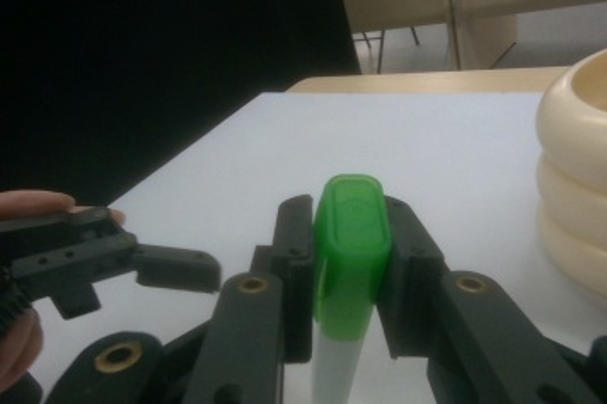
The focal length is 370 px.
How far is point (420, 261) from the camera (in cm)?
7.4
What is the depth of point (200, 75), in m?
0.992
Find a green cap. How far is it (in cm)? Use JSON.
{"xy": [353, 239], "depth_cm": 8.2}
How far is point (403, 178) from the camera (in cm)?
32.1
